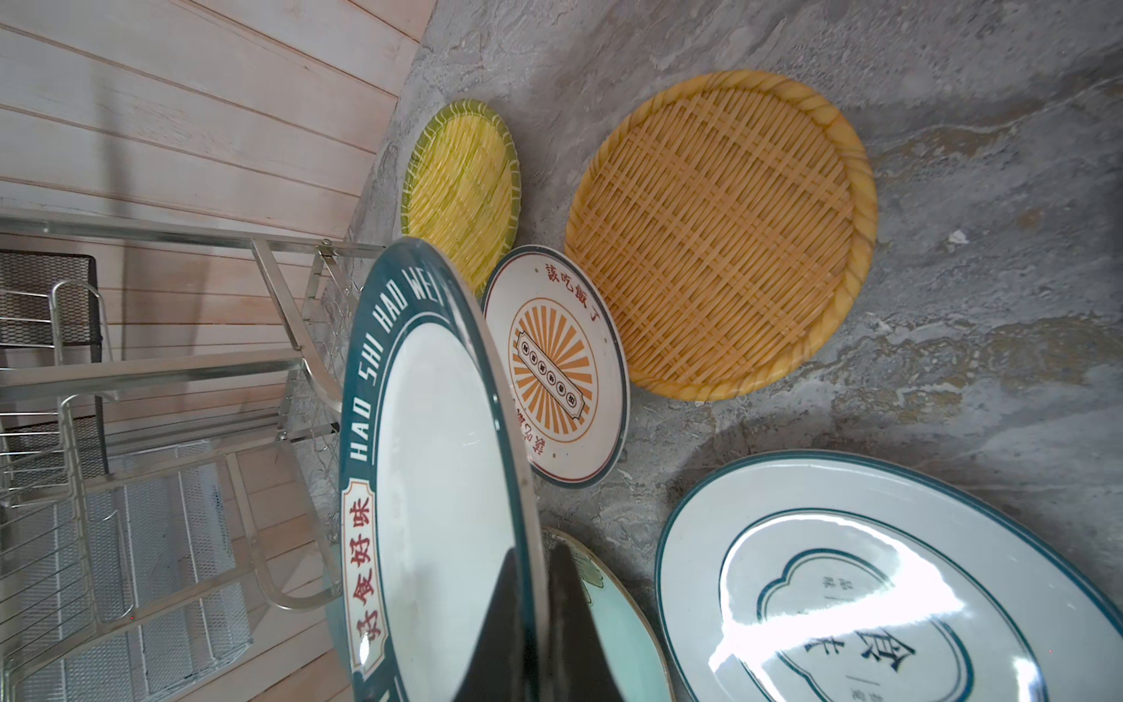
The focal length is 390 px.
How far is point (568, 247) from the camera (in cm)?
30.0
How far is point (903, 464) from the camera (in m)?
0.20
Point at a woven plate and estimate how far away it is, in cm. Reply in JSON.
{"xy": [719, 237], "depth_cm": 24.4}
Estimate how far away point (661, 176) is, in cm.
26.2
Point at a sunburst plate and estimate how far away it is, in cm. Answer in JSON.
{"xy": [555, 364], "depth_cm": 32.7}
